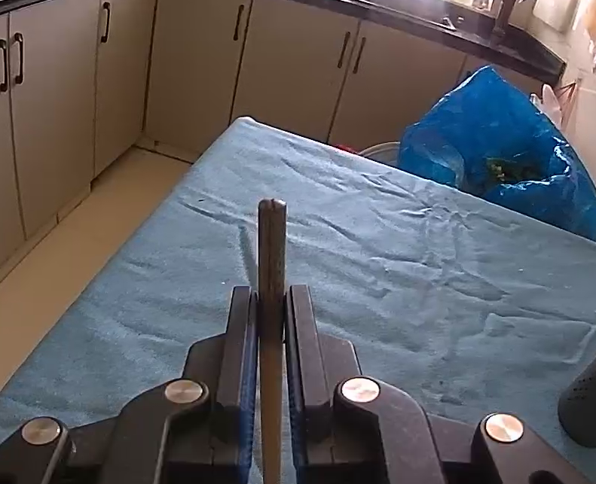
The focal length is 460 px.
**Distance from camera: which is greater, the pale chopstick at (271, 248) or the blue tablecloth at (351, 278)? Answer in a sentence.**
Comparing how far the pale chopstick at (271, 248) and the blue tablecloth at (351, 278) are from the camera, the farther is the blue tablecloth.

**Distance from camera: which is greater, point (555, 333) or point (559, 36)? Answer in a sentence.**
Comparing how far point (555, 333) and point (559, 36) are from the camera, the farther is point (559, 36).

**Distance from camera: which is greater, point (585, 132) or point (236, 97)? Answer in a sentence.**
Comparing how far point (585, 132) and point (236, 97) are from the camera, the farther is point (236, 97).

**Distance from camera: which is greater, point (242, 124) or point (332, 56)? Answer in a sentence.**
Comparing how far point (242, 124) and point (332, 56) are from the camera, the farther is point (332, 56).

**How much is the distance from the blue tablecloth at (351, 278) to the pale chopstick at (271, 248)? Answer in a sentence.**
distance from the blue tablecloth at (351, 278) to the pale chopstick at (271, 248) is roughly 34.9 centimetres

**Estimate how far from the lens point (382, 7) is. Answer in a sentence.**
From where the picture was taken, point (382, 7) is about 137.8 centimetres away.

